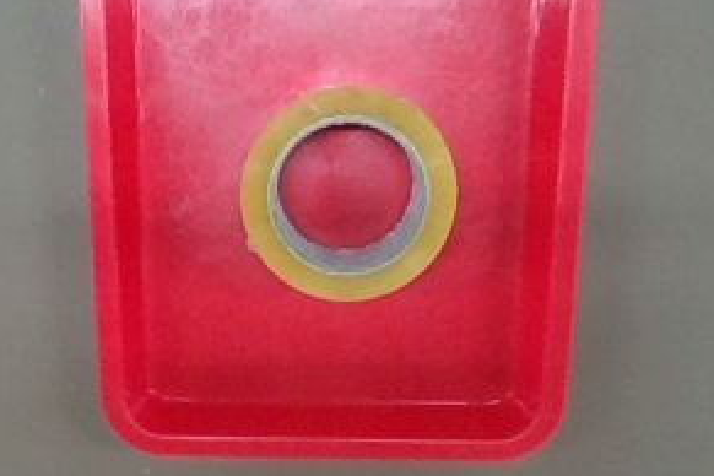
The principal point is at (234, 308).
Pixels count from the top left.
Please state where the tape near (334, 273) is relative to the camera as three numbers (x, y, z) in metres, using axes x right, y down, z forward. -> (0.056, -0.019, 0.529)
